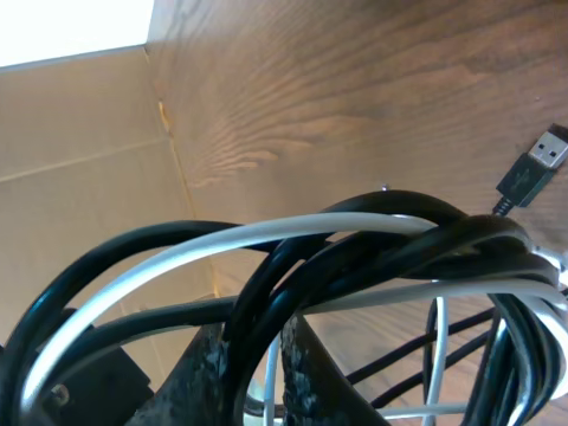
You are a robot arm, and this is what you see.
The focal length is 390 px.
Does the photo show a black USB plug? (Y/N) Y
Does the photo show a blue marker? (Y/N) N
